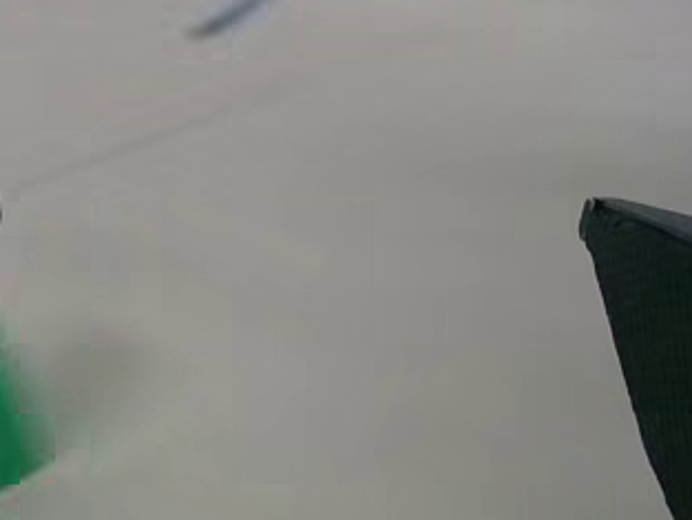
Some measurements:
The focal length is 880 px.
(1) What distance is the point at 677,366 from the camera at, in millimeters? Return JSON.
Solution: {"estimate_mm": 89}
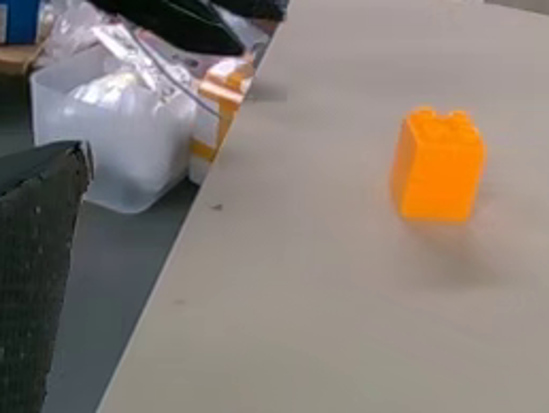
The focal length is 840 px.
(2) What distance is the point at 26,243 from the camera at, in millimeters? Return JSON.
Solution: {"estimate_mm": 86}
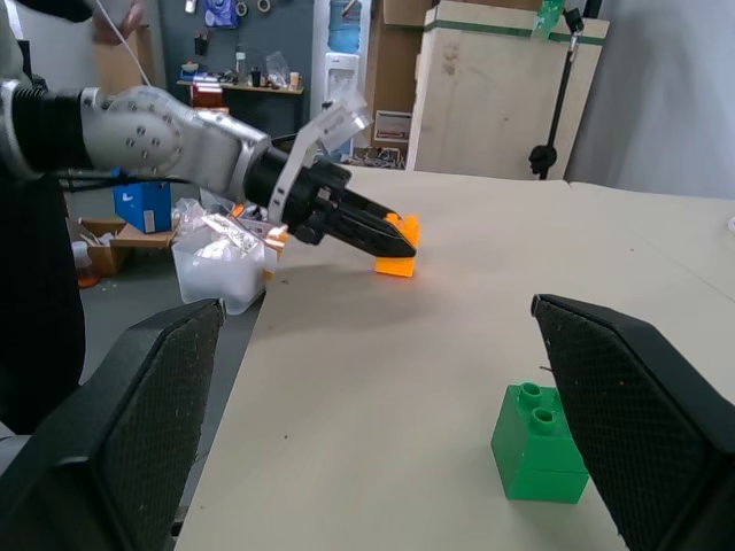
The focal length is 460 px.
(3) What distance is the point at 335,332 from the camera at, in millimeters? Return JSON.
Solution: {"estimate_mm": 314}
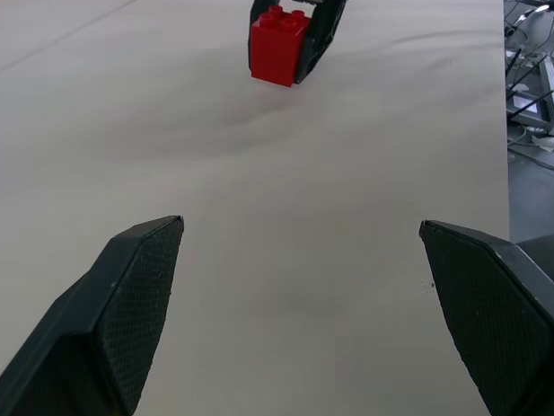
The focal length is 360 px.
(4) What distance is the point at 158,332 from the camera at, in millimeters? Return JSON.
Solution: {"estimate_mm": 82}
